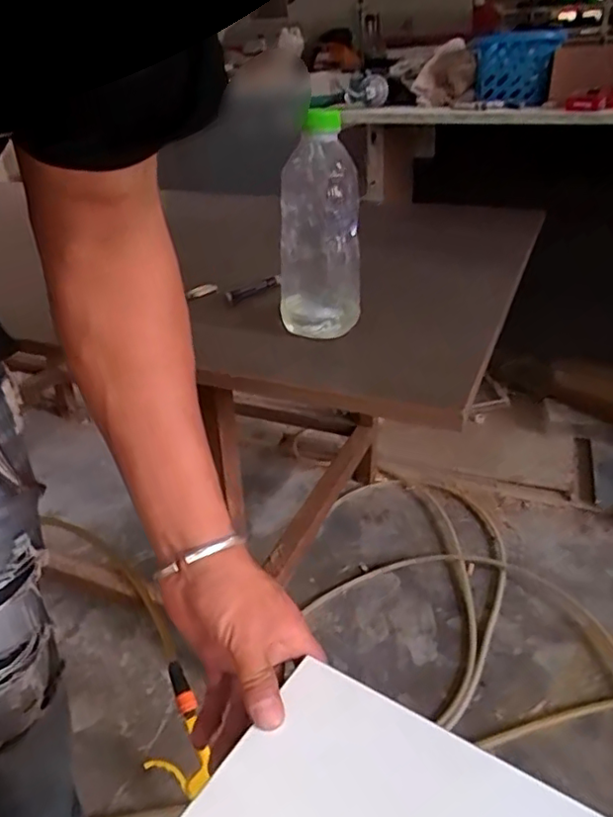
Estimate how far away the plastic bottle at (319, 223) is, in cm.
62.7
